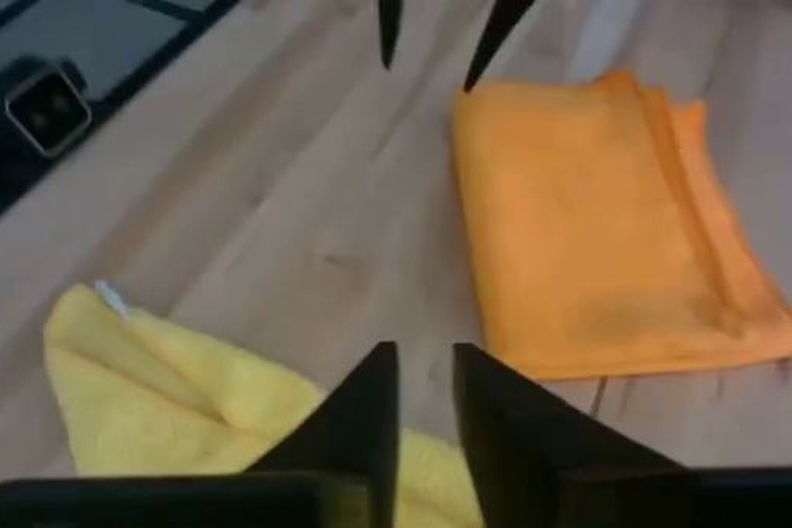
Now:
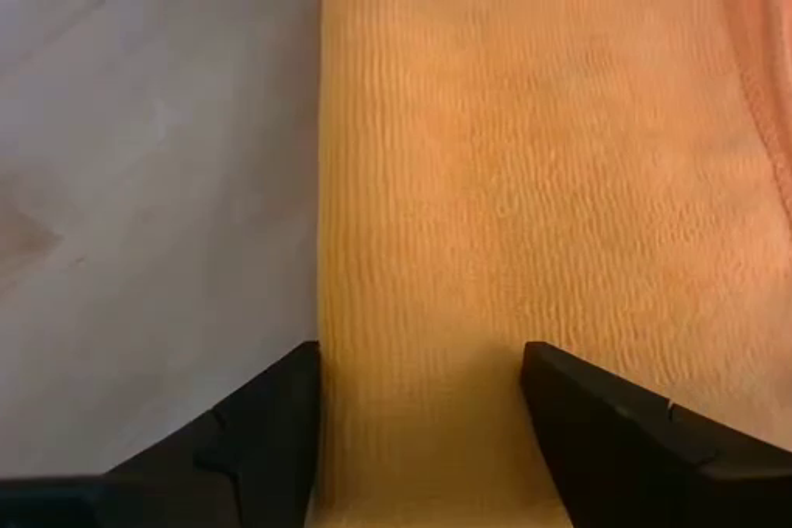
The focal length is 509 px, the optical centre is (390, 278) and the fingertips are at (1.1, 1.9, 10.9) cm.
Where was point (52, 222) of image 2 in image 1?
[370, 275]
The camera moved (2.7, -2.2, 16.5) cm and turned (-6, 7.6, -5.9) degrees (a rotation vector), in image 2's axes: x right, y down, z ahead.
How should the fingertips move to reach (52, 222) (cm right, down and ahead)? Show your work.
Match in image 1: (370, 275)
Lens distortion: small
Corrected for the turn = (370, 275) rotated by (6, -7.6, 5.9) degrees = (305, 215)
Parallax in x = 305 - 52 = 253 px
Pixels from centre = 305 - 390 = -85 px
Depth = (focal length · move right - pixels from centre · move ahead) / parallax = (509 · 2.7 - (-85) · 16.5) / 253 = (1374.3 - (-1402.5)) / 253 = 2776.8 / 253 = 11.0 cm
Right of the camera = (x - centre x) · depth / focal length = (52 - 390) · 11.0 / 509 = -7.3 cm
Down from the camera = (y - centre y) · depth / focal length = (222 - 278) · 11.0 / 509 = -1.2 cm
From the fingertips = (right, down, depth) - fingertips = (-7.3, -1.2, 11.0) - (1.1, 1.9, 10.9) = (-8.4, -3.1, 0.1) cm
Would the fingertips close on that exact spot? no
